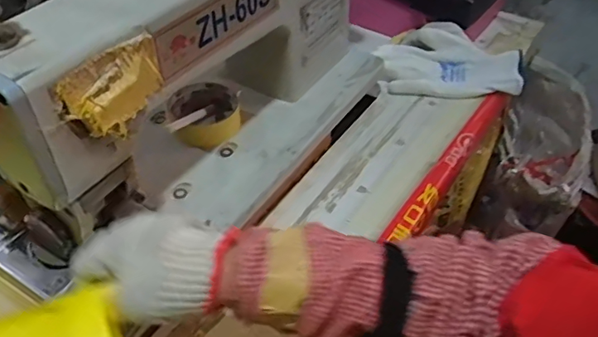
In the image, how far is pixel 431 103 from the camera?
29.27 inches

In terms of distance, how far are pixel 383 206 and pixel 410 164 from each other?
77 millimetres

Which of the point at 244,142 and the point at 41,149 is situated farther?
the point at 244,142

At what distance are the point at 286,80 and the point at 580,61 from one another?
2.700ft

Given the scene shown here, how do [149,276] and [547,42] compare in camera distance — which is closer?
[149,276]

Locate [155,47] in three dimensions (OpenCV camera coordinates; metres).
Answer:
(-0.114, -0.095, 0.419)

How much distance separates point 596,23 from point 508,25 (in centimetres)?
33.8

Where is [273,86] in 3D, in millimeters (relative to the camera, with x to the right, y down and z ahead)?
(-31, -101, 654)

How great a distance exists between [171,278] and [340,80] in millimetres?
405

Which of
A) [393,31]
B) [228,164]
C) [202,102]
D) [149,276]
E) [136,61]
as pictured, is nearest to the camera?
[149,276]

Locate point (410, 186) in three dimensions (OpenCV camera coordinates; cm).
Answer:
(13.5, 2.2, 64.2)

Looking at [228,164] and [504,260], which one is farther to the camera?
[228,164]

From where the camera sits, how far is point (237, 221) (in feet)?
1.720

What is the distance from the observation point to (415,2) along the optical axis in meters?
0.794

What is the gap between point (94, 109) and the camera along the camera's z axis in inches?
14.91

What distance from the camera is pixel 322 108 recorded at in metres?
0.659

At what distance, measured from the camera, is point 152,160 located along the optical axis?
542 millimetres

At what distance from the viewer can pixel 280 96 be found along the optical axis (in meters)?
0.665

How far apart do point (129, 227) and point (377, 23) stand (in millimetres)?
624

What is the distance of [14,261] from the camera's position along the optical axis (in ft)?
1.574

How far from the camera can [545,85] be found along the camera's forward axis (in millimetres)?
943

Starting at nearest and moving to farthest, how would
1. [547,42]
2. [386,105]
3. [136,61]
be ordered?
[136,61] → [386,105] → [547,42]

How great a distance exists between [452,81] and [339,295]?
497mm
